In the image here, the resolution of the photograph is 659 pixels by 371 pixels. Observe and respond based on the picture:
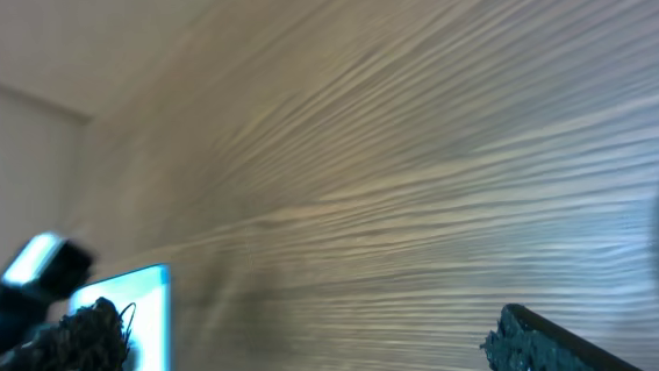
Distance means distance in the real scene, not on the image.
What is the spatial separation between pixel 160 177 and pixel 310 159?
1.009 ft

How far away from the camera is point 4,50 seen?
2.171 ft

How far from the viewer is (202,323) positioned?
0.398 m

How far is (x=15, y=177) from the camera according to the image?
0.768 m

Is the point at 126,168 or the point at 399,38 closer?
the point at 399,38

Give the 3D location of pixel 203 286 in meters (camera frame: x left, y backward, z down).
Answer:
(0.139, -0.413, 0.112)

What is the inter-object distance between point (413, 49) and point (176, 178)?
0.365 m

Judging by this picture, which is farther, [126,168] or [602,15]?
[126,168]

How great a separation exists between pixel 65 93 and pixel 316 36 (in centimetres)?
68.2

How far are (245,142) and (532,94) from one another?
292 millimetres

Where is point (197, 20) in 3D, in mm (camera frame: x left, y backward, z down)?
(214, -597, -266)

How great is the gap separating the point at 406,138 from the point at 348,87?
0.279 ft

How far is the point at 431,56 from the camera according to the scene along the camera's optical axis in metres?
0.288

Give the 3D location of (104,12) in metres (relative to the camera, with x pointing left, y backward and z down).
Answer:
(0.365, -0.592, -0.281)

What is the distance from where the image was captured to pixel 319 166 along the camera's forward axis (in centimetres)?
33.9

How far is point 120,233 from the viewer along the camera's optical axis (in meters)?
0.599

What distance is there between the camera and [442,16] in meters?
0.291

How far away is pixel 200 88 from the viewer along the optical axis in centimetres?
53.0

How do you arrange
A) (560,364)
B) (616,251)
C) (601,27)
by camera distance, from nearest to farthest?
(560,364)
(616,251)
(601,27)

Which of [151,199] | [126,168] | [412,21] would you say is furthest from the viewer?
[126,168]

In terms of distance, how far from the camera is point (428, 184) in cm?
26.6

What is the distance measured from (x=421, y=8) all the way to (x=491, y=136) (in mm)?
131
